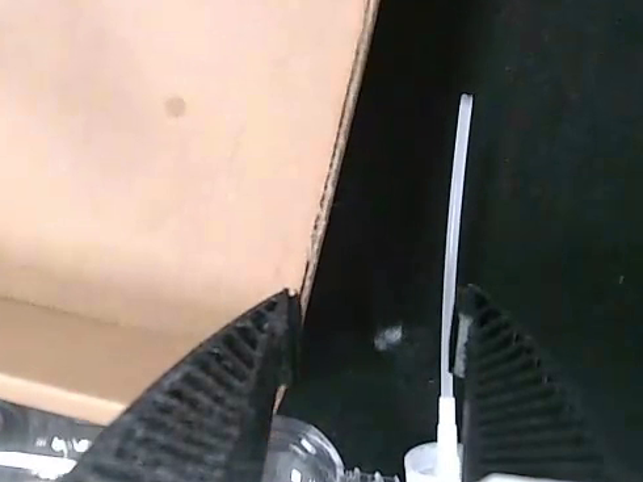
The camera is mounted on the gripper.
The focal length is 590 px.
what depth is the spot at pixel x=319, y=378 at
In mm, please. 177
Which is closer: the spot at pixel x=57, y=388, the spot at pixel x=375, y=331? spot at pixel x=57, y=388
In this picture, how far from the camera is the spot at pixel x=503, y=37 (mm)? 172
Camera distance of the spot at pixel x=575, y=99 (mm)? 171
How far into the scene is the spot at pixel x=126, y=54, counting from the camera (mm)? 181
